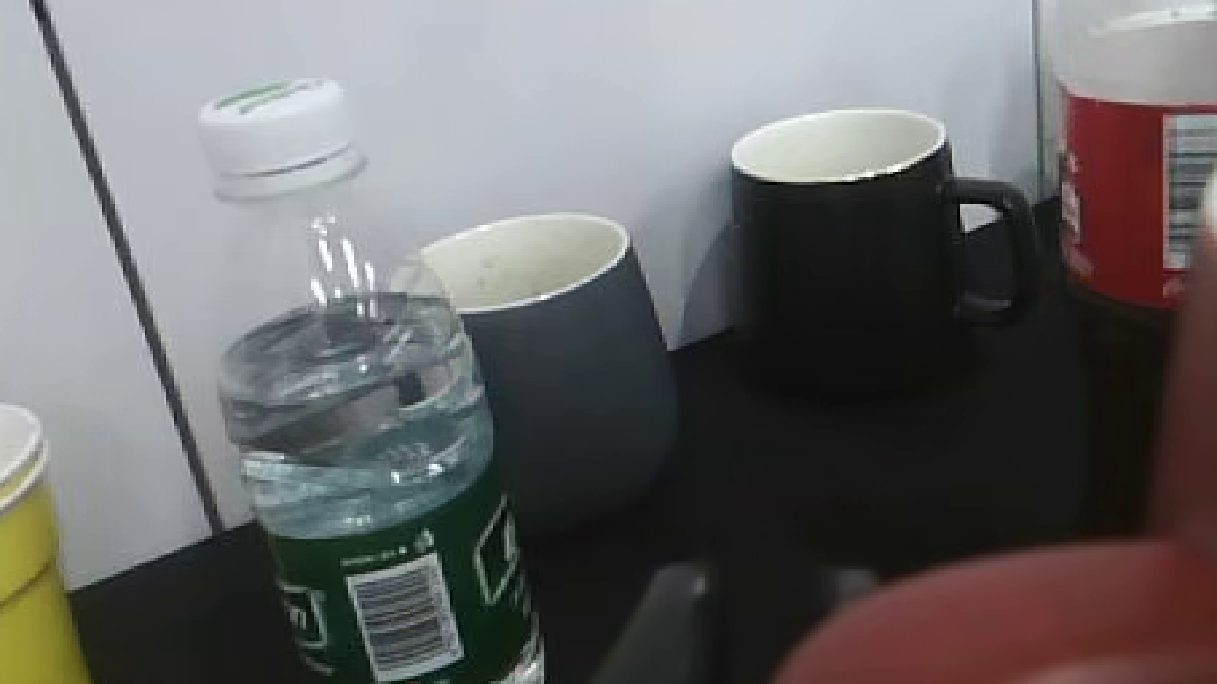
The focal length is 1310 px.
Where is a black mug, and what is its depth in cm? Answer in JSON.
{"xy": [851, 194], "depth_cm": 42.9}
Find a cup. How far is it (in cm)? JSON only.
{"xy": [601, 435], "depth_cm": 39.9}
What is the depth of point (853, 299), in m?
0.440
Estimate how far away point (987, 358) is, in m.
0.470
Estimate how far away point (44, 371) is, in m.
0.413
